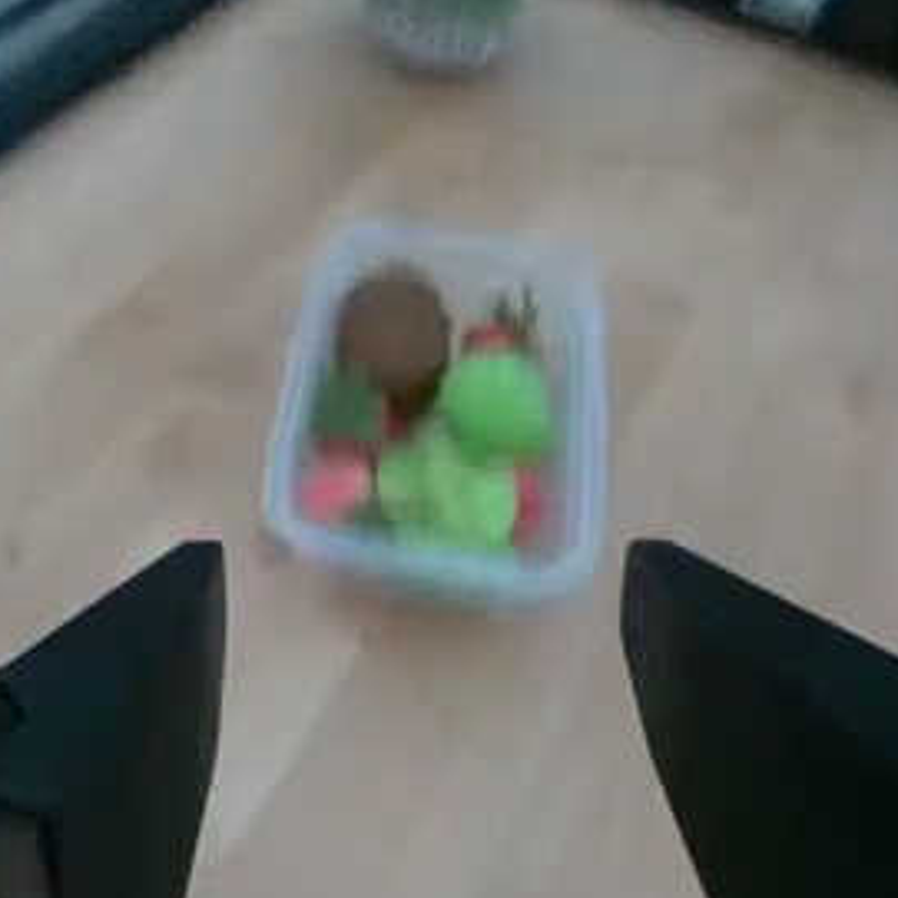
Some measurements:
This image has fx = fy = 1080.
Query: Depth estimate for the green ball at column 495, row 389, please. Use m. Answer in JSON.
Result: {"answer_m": 0.424}
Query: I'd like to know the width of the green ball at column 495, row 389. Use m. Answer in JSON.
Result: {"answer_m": 0.044}
